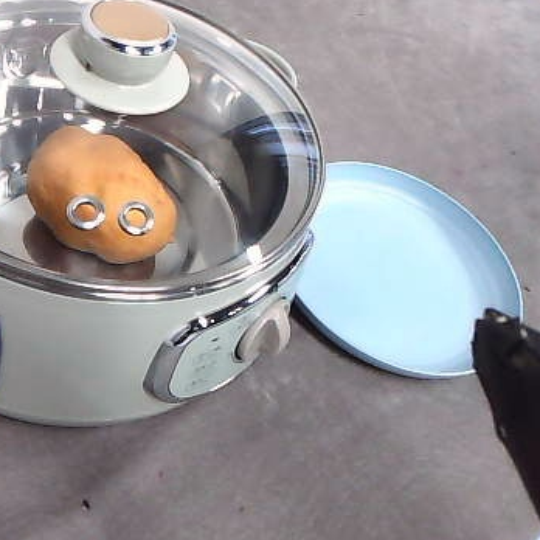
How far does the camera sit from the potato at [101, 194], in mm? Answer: 384 millimeters.
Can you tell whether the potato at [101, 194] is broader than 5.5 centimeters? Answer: Yep.
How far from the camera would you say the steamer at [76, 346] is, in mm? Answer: 315 millimeters.
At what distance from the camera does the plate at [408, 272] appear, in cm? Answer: 55 centimeters.
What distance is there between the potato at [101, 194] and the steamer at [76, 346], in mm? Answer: 97 millimeters.
